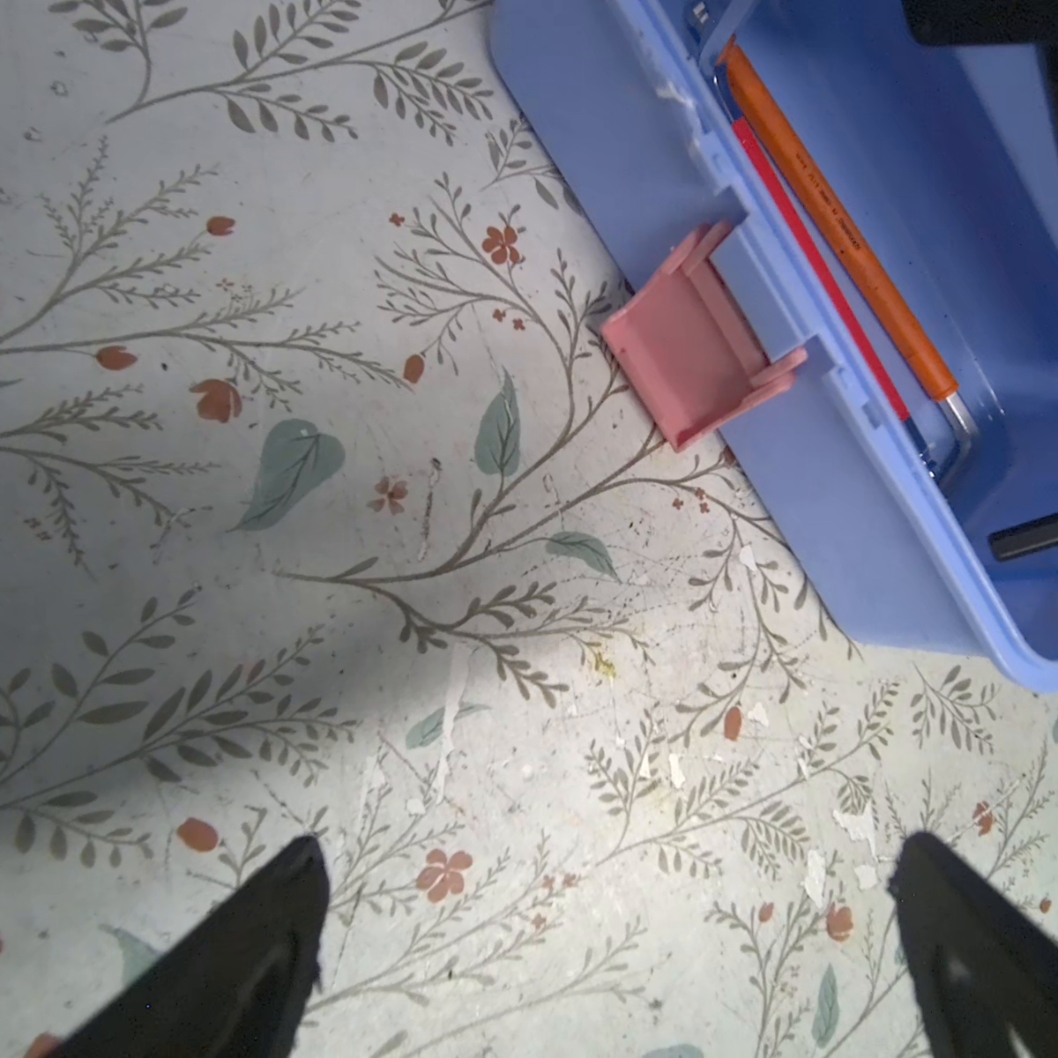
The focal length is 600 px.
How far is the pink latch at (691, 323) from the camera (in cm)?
16.9
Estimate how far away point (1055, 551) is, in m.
0.20
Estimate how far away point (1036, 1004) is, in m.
0.07
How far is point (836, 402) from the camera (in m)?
0.15
